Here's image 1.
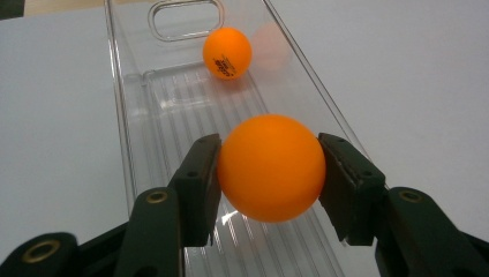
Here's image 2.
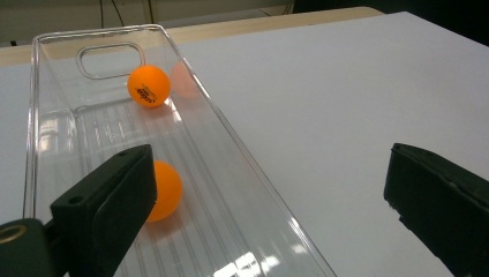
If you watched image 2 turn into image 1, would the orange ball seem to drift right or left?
right
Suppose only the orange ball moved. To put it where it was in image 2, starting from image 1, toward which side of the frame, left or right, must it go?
left
